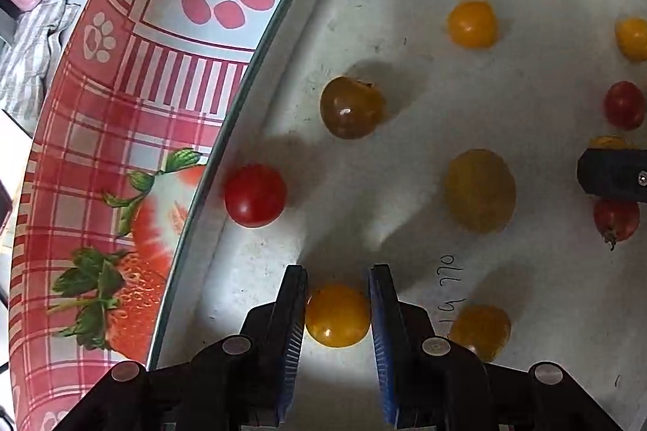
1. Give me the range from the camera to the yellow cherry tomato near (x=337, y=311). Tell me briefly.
Close to 11.6 centimeters.
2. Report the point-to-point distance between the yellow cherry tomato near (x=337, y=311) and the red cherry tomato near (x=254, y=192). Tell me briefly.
It's about 4.7 centimeters.
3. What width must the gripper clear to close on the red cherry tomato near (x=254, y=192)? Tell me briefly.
Around 2.1 centimeters, I'd say.
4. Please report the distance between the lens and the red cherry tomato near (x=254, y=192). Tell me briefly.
That's 11.7 centimeters.
